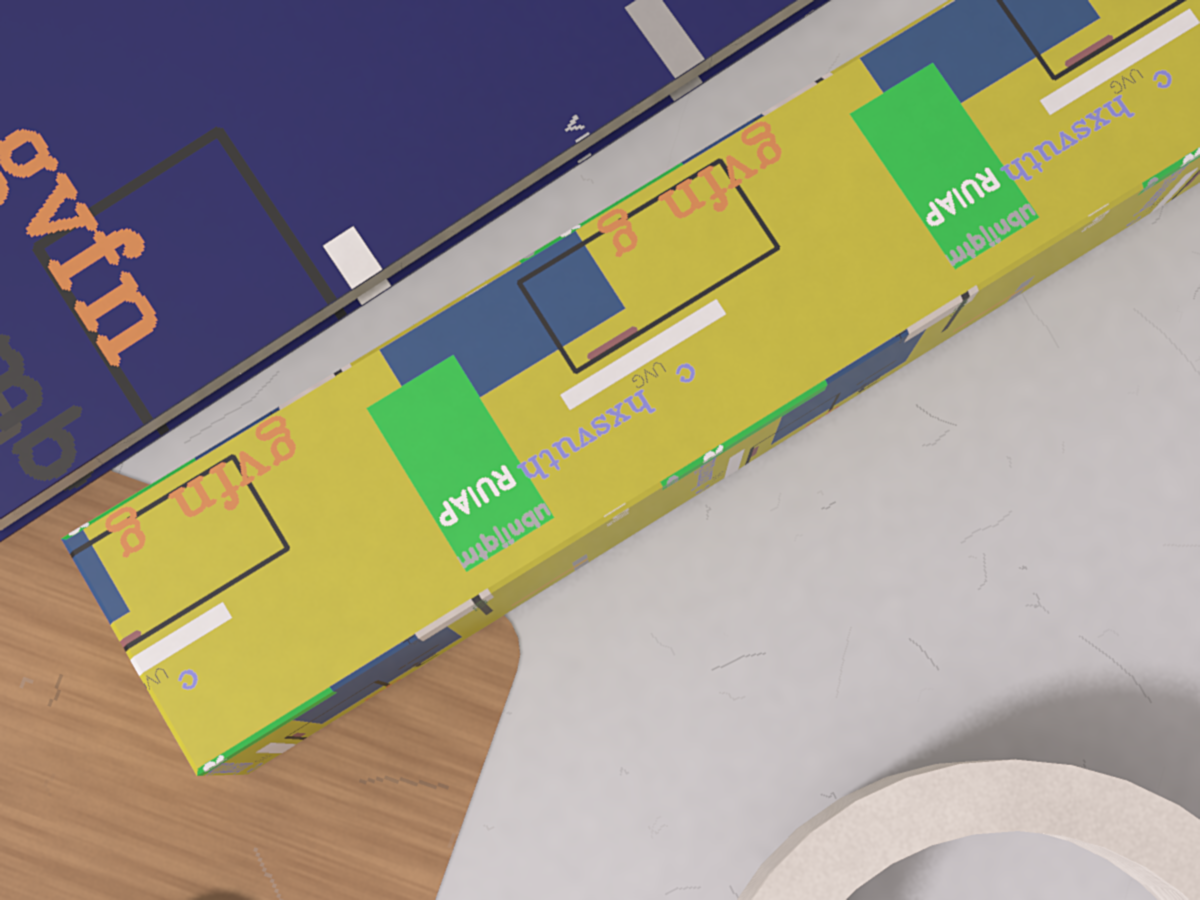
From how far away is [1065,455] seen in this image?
0.314 m

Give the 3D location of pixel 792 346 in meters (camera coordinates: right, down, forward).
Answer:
(0.029, -0.016, 0.280)

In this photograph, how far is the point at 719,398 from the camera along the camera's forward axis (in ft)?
0.916

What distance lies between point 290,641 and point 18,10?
125mm

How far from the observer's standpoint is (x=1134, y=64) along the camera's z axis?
28.6cm

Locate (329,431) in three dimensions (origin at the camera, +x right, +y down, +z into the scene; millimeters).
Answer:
(-41, -3, 280)

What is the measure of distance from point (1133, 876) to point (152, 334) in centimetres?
18.3

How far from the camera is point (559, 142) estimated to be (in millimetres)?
312

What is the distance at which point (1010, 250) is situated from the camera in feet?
0.925

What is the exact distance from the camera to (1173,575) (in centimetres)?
31.0

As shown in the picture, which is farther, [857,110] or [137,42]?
[137,42]

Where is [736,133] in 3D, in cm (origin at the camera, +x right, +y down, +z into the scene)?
(2.1, -4.9, 28.6)

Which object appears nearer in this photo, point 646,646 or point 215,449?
point 215,449

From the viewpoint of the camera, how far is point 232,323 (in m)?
0.309

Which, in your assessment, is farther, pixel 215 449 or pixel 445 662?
pixel 445 662

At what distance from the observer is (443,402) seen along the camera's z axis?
0.280 meters

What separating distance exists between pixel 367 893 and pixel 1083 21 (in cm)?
18.0

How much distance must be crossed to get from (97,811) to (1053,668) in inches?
6.31

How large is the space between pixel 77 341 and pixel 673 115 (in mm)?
109

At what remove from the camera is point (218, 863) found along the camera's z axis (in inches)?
12.04

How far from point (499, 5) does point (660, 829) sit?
14.1 centimetres
